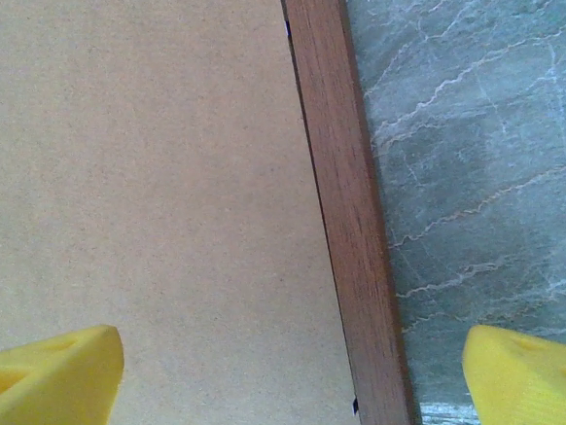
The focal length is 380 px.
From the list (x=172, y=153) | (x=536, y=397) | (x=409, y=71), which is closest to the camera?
(x=536, y=397)

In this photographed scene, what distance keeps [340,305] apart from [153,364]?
0.304 feet

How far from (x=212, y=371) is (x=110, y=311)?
0.06m

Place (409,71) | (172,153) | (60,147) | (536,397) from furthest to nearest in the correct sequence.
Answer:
(60,147)
(172,153)
(409,71)
(536,397)

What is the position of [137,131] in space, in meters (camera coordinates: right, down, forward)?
(-0.057, -0.032, 0.150)

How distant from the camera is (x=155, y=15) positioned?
138 mm

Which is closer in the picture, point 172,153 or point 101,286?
point 172,153

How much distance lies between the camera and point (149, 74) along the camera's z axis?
0.471 ft

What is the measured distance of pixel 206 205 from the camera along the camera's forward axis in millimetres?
144

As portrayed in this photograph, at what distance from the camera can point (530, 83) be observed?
0.334 ft

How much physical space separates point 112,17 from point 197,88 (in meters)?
0.05

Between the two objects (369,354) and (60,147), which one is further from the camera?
(60,147)

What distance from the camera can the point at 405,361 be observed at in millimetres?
124

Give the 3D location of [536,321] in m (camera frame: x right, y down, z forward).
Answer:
(0.075, 0.032, 0.110)

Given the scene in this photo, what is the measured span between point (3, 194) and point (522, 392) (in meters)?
0.22

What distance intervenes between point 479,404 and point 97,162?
0.16 meters

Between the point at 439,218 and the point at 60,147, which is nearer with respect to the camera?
the point at 439,218

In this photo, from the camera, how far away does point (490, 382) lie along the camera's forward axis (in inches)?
3.26

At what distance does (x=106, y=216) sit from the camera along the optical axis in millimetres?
164

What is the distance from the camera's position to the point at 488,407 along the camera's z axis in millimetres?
84

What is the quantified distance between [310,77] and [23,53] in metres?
0.14

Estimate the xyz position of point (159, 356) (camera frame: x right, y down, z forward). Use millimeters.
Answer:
(-53, 62, 166)

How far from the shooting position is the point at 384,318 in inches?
4.77
